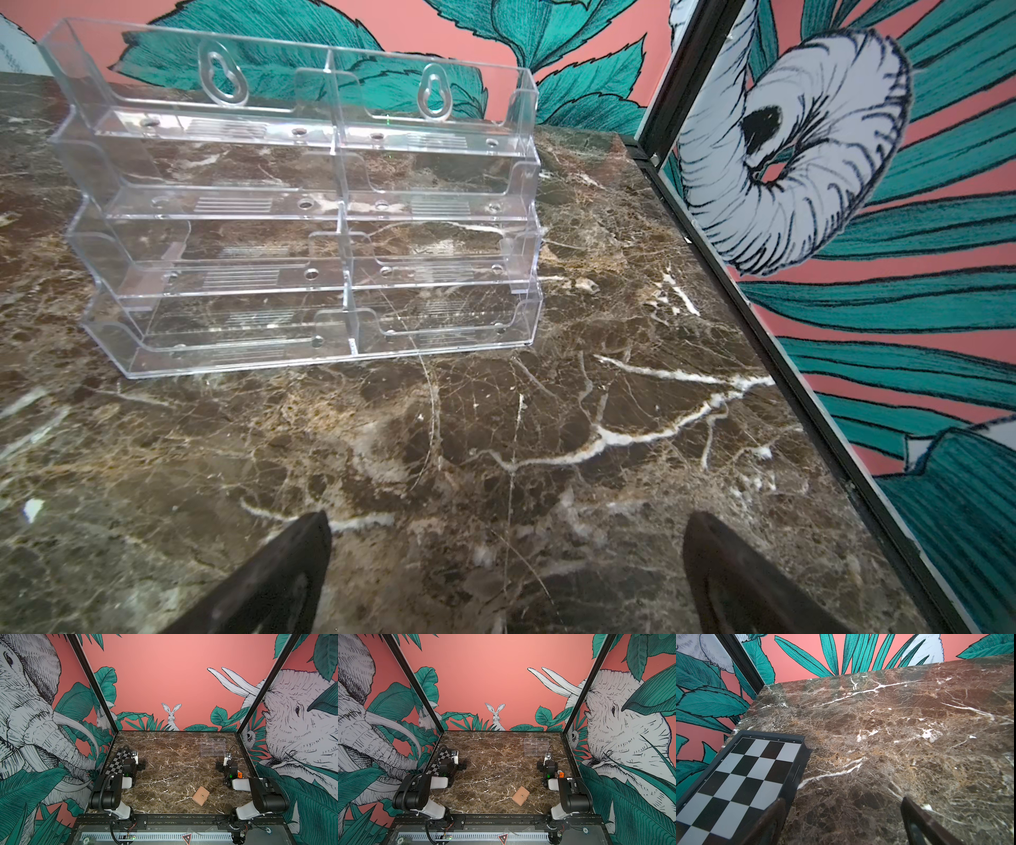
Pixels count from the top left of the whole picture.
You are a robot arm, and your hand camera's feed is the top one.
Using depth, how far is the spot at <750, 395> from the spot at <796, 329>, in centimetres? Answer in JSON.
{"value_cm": 12.9}

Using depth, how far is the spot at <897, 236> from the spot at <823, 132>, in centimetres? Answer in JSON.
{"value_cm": 9.7}

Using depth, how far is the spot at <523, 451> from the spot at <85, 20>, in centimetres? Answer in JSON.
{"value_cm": 48.6}

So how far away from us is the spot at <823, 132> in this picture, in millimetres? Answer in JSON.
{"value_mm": 276}

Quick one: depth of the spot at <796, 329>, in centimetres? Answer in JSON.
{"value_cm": 29.7}

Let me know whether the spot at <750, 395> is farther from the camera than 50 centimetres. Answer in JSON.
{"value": false}

